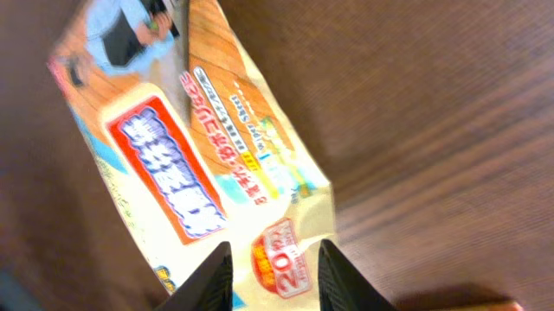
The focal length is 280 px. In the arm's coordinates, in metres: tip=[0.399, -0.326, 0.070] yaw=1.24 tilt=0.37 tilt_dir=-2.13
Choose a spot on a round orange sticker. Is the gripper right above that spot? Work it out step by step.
Round orange sticker: at (275, 269)
Spot straight below the gripper: (316, 183)
Offset right in the picture ≈ -0.016 m
Offset up in the picture ≈ -0.047 m
Picture right, in the arm's axes = (cos(yaw), sin(yaw)) = (cos(1.24), sin(1.24)) = (0.325, 0.946)
Picture up, in the arm's axes = (-sin(yaw), cos(yaw)) = (-0.946, 0.325)
Move = offset right · picture right + offset up · picture up = -0.016 · (0.325, 0.946) + (-0.047) · (-0.946, 0.325) = (0.039, -0.030) m
Goal = tip + move = (0.399, -0.326) + (0.039, -0.030) = (0.438, -0.356) m
Distance to move = √(0.039² + (-0.030)²) = 0.049 m
Lined up (within 0.02 m)? 0.049 ≥ 0.02, so no
